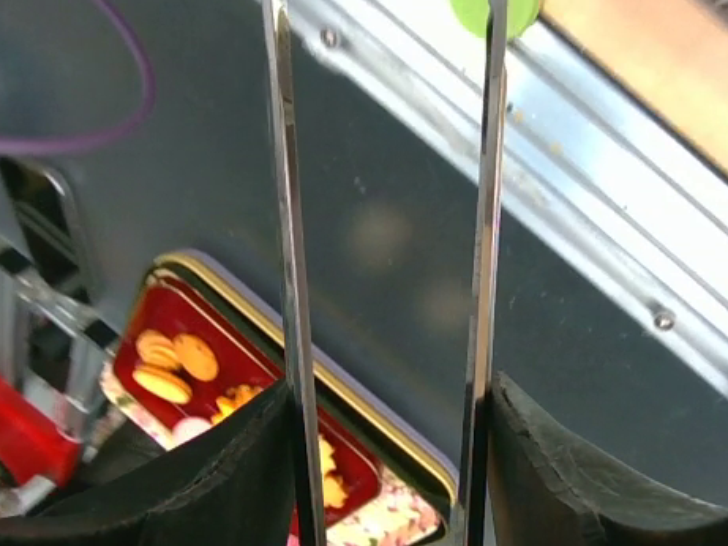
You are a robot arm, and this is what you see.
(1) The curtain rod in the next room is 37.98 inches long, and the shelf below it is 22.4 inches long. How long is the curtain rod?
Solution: 37.98 inches
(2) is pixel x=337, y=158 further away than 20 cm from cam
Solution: Yes
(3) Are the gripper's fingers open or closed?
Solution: Open
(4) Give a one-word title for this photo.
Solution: Gripper
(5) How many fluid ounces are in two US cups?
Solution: 16 fluid ounces
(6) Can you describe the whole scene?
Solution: Two long, thin gripper fingers reach over a dark surface crossed by a silvery metal rail. At the lower left is a tin with a red panel showing pictures of biscuits, next to a bright red object. A purple cord curves in at the upper left, and a bit of something bright green shows at the top.
